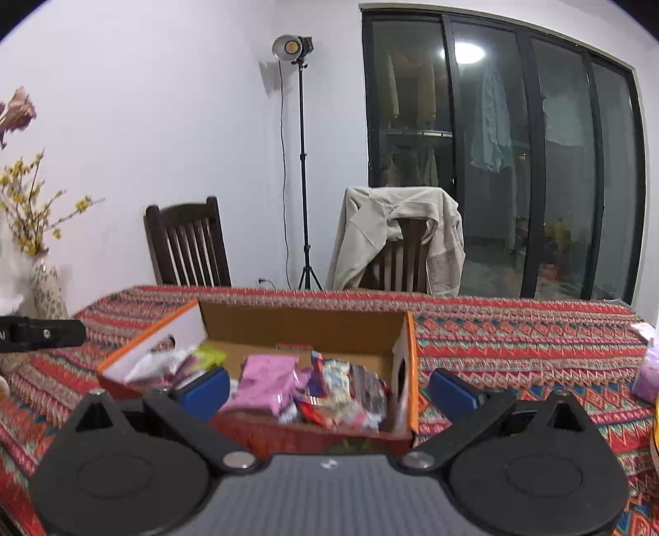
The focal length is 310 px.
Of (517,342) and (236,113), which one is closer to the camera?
(517,342)

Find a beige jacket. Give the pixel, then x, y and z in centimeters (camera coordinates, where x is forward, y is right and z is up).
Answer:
(396,235), at (123.5, 27.0, 25.7)

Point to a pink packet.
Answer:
[268, 382]

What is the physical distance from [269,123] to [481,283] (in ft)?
6.056

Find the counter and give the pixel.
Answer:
(515,342)

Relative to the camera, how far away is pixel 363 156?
1.744 metres

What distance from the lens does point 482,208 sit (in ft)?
6.634

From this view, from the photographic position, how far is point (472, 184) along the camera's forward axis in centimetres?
198.6

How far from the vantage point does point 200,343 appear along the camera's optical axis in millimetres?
457

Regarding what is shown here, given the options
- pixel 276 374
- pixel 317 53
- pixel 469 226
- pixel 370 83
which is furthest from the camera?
pixel 469 226

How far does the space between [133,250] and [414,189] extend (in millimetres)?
1073

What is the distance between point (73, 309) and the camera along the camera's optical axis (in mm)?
567

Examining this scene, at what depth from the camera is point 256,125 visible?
145.4 cm

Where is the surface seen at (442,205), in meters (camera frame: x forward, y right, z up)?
(1.148, 0.455, 0.375)

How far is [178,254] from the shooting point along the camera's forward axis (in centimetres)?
95.5

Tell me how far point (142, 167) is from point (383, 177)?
1563mm

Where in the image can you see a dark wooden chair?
(188,245)

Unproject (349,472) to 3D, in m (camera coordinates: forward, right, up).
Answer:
(0.052, 0.004, -0.034)

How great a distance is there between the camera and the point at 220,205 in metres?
1.233

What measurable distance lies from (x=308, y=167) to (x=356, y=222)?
2.330 ft

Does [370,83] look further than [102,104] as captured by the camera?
Yes

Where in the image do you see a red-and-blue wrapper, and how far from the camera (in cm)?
(346,392), 24.9 cm

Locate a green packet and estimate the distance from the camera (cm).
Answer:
(210,355), 39.2 cm
